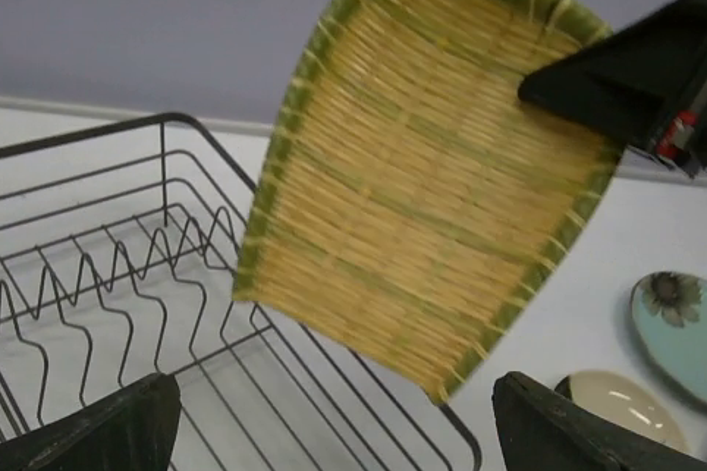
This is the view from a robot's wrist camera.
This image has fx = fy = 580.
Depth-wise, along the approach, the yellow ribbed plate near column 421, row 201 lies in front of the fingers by 153 mm.
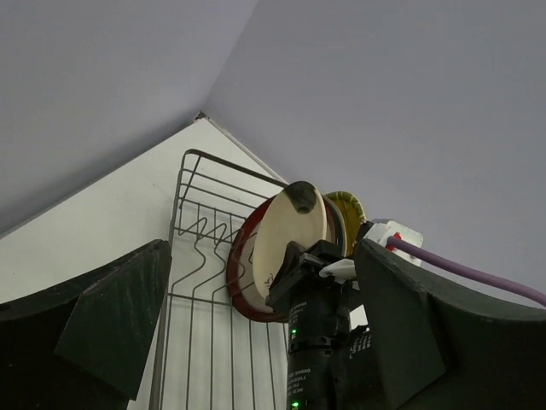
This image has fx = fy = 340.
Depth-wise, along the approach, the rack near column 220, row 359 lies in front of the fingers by 42 mm.
